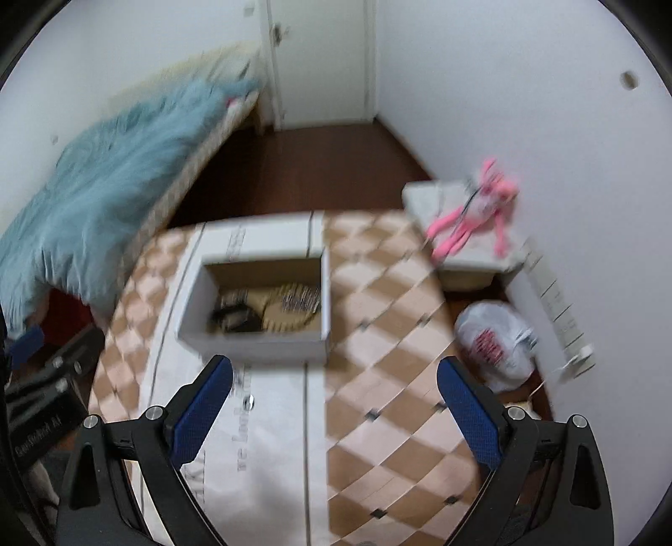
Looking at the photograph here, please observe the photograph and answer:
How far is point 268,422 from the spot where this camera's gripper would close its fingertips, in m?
0.20

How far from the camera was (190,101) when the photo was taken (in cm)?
100.4

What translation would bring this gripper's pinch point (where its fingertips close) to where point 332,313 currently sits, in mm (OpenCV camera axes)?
(-2, 2, 225)

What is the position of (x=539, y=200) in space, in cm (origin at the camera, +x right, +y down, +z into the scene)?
(59.9, -25.0, 54.9)

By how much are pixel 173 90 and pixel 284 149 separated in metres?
1.05

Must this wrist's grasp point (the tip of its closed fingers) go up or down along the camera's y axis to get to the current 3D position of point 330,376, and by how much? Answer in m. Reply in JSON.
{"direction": "down", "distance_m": 0.073}

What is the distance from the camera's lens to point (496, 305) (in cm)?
70.6

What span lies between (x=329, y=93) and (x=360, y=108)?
0.33m

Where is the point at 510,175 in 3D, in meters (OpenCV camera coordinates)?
(0.585, -0.365, 0.654)

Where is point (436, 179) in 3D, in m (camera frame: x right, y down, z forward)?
(0.551, -0.573, 1.238)

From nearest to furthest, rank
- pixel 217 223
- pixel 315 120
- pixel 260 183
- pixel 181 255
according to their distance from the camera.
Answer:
pixel 181 255, pixel 217 223, pixel 260 183, pixel 315 120

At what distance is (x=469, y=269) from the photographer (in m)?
0.73

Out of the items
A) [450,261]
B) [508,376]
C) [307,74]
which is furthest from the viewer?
[307,74]

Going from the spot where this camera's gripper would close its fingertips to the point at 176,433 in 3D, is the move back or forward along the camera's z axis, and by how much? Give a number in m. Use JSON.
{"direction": "back", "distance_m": 0.071}

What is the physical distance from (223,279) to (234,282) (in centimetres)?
1.7

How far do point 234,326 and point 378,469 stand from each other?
0.24 metres

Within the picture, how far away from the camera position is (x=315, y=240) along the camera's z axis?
1.459 ft

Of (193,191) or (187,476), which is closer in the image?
(187,476)

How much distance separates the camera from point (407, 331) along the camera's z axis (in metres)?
0.33

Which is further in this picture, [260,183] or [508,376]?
[260,183]

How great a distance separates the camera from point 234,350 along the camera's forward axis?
28.1cm

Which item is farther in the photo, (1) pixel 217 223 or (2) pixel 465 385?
(1) pixel 217 223

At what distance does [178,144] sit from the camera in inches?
25.91

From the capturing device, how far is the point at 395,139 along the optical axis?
1729mm

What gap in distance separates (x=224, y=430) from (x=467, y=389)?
286 millimetres

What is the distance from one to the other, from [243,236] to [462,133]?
994mm

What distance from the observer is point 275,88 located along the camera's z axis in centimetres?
174.0
